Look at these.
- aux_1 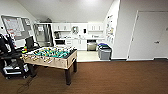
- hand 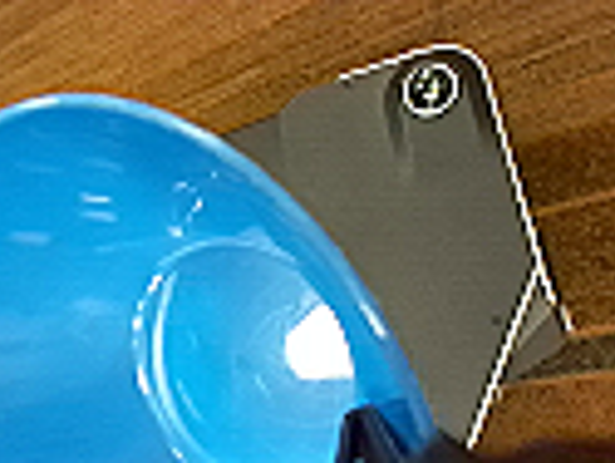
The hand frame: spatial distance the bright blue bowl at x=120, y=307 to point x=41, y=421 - 2 inches
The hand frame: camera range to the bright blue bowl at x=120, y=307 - 7 inches
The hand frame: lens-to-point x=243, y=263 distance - 7 inches
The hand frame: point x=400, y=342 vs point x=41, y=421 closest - point x=41, y=421
